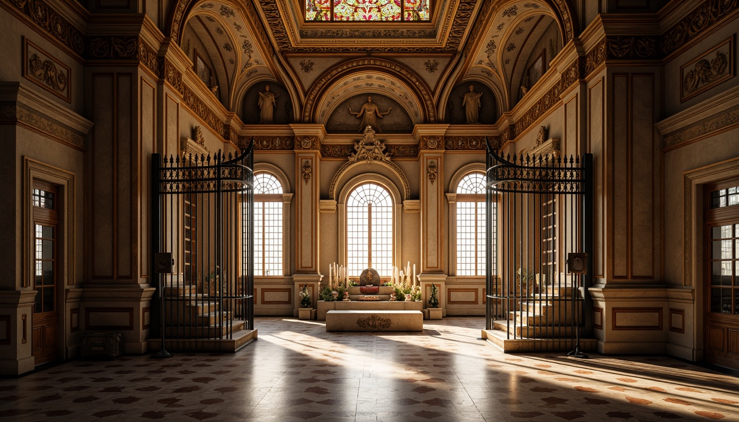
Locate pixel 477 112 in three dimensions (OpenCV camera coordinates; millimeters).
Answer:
(3240, -2959, 17531)

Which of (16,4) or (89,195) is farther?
(89,195)

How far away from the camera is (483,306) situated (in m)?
17.0

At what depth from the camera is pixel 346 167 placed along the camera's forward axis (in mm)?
17750

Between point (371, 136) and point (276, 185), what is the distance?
10.6 feet

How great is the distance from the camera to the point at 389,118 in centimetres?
1827

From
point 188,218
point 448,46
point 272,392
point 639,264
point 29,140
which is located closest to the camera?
point 272,392

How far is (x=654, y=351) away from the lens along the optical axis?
928 centimetres

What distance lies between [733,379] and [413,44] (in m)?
11.9

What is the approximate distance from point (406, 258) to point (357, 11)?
7.26 meters

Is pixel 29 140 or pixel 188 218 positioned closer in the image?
pixel 29 140

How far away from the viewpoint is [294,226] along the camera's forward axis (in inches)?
673

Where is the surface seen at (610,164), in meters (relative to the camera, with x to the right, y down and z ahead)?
(3.92, -0.77, 9.52)

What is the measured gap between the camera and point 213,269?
565 inches

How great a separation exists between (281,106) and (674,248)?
12013mm

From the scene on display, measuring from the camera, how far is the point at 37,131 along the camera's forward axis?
8.09 metres

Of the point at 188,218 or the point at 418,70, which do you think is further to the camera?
the point at 418,70

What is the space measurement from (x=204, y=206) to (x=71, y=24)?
17.9 ft

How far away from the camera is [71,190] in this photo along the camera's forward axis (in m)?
9.05

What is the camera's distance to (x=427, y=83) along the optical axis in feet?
55.8

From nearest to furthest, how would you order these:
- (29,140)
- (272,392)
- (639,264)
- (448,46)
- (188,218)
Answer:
(272,392) → (29,140) → (639,264) → (188,218) → (448,46)

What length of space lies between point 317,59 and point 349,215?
4791 mm

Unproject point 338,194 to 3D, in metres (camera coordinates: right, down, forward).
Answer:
(-0.94, -0.51, 17.92)
